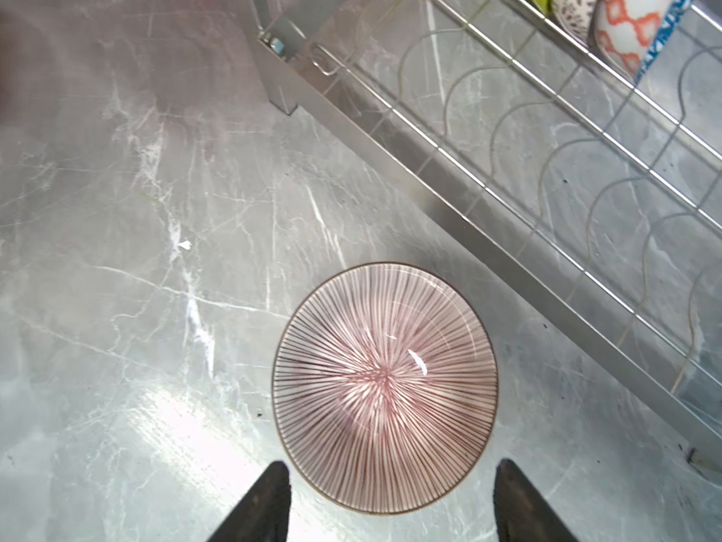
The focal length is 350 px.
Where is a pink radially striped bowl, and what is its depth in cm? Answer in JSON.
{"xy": [384, 387], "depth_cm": 22.4}
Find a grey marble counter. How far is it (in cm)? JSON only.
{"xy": [94, 301], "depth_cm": 22.9}
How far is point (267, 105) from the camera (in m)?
0.261
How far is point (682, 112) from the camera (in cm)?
28.3
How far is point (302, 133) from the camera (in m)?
0.259
